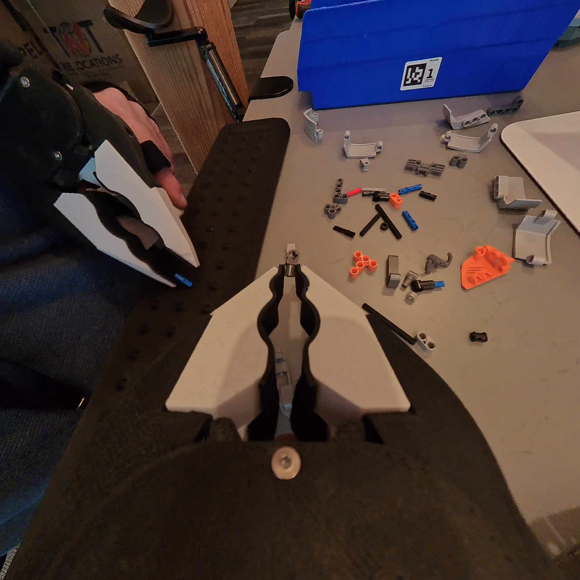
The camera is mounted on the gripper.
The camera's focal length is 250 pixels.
Q: The spot at pixel <514, 80> is how far from the camera?
A: around 30.6 centimeters
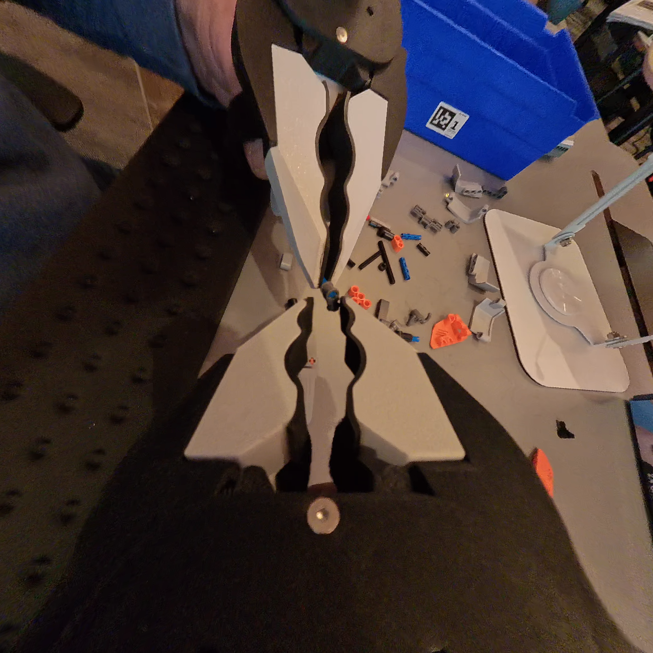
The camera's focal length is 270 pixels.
Q: The spot at pixel <50, 362> is how far from the camera?
A: around 14.2 centimeters
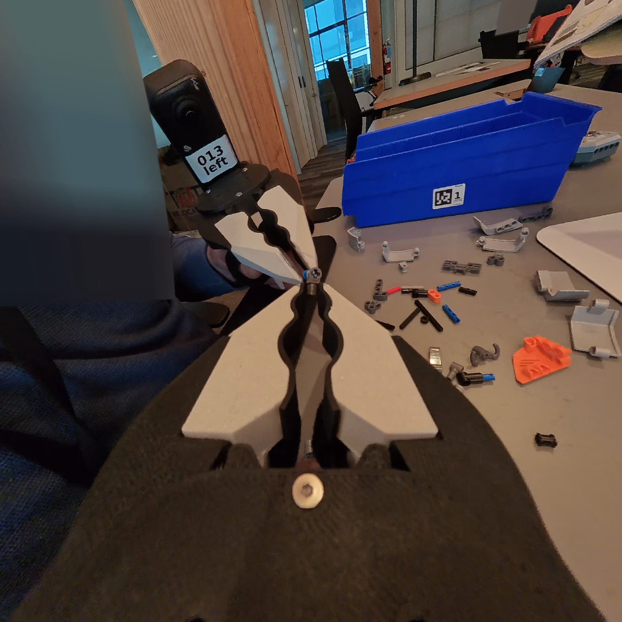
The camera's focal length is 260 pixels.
Q: The spot at pixel <245, 178> is how far from the camera?
A: around 23.3 centimeters
